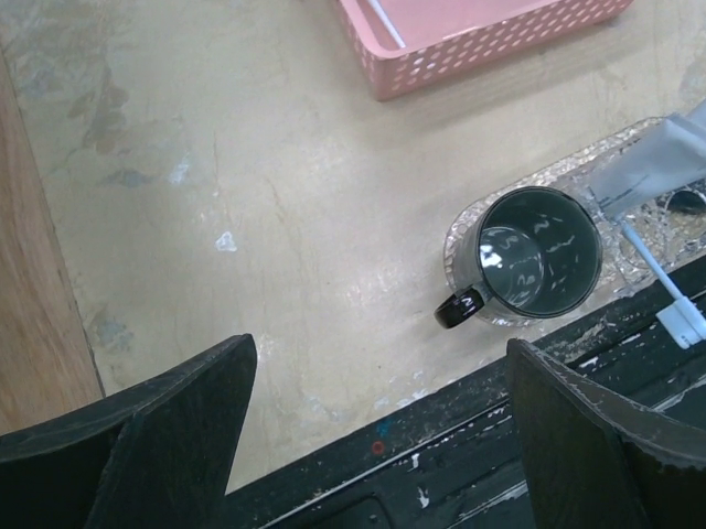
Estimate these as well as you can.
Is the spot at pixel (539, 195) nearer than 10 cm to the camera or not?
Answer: No.
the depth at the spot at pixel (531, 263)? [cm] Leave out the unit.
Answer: 38.4
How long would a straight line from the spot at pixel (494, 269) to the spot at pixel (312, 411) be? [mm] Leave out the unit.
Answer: 186
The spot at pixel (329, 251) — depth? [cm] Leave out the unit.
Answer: 39.8
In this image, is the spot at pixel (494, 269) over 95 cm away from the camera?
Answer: No.
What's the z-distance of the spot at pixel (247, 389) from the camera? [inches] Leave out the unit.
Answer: 5.6
